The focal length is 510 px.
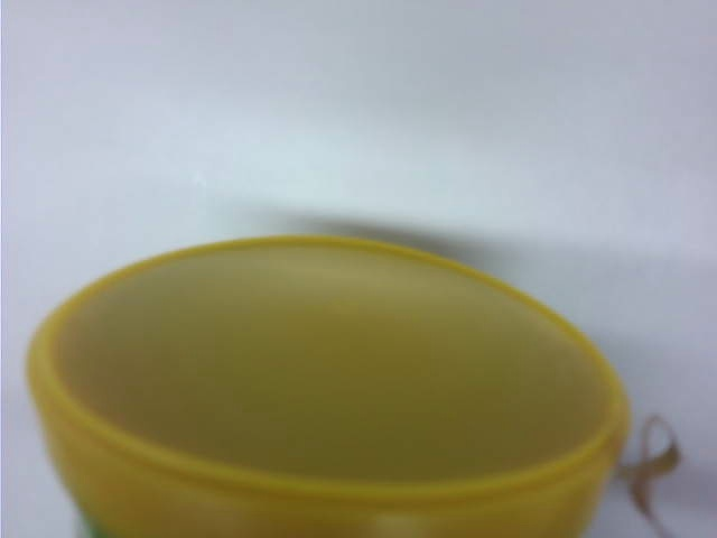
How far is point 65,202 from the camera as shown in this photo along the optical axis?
12.1 centimetres

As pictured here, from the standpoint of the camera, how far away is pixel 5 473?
0.479ft

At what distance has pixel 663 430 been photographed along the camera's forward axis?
0.351 feet

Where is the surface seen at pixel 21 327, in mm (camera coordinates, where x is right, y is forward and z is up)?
(-89, 133, -16)

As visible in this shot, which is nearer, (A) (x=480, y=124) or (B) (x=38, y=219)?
(A) (x=480, y=124)

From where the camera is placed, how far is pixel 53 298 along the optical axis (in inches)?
5.06

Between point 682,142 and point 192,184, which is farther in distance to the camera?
point 192,184

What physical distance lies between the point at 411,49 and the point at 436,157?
2.1 centimetres

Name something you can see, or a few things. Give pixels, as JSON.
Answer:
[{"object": "yellow lid", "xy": [325, 381]}]

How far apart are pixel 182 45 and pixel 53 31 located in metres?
0.031

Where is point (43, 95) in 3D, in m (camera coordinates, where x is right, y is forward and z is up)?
(-0.073, 0.116, 0.039)

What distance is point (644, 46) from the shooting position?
0.091 meters

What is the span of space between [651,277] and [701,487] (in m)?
0.048

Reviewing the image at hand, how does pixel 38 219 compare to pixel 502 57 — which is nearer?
pixel 502 57

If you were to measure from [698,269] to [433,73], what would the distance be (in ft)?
0.208

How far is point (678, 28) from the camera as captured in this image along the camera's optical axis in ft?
0.294

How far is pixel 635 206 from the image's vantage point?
0.321 feet

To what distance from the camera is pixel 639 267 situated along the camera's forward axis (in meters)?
0.100
